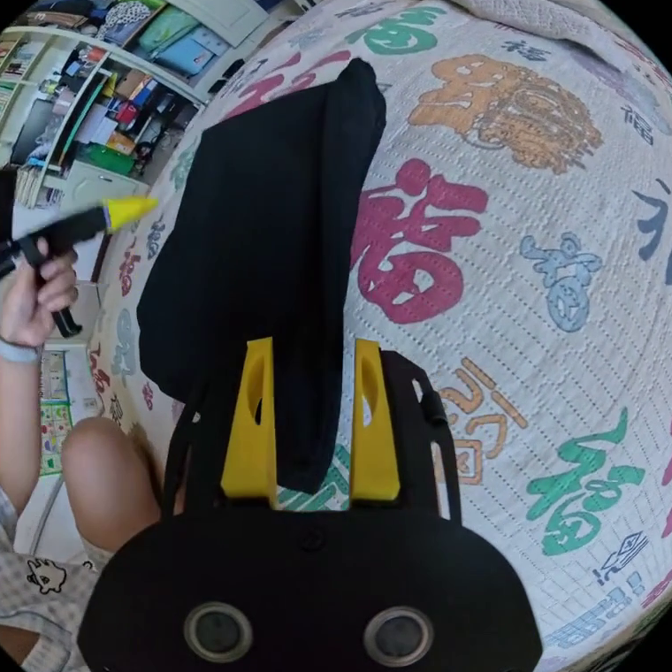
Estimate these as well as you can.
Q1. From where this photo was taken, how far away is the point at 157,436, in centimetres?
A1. It's 38.1 cm away.

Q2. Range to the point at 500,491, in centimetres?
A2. Around 15.4 cm.

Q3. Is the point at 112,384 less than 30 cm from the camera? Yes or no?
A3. no

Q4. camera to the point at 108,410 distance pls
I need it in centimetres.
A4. 51.7 cm, roughly.

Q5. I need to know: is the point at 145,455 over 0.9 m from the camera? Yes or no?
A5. no

